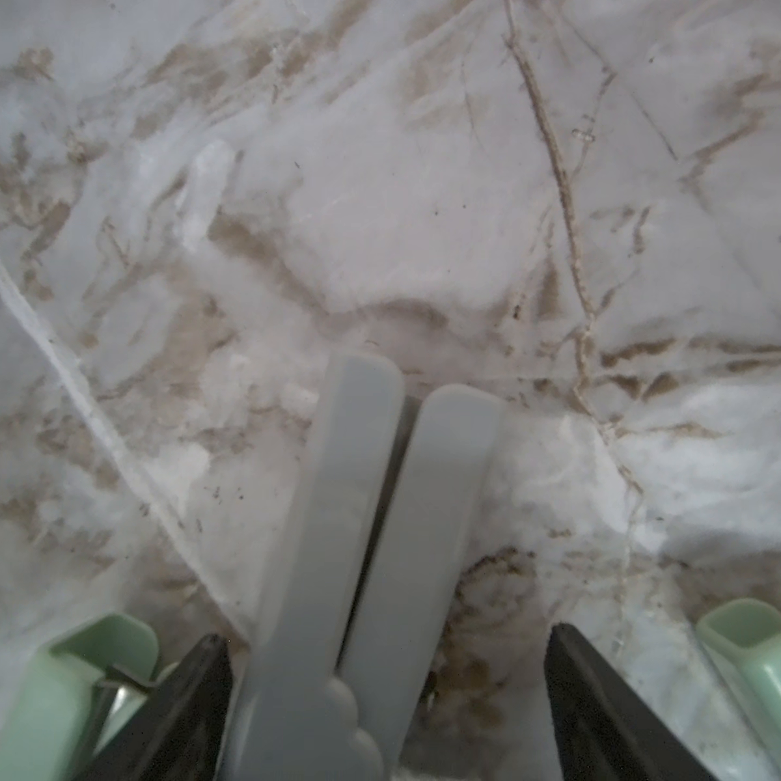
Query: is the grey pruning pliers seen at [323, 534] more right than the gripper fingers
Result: no
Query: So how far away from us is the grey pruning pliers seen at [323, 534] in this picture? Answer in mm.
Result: about 84 millimetres
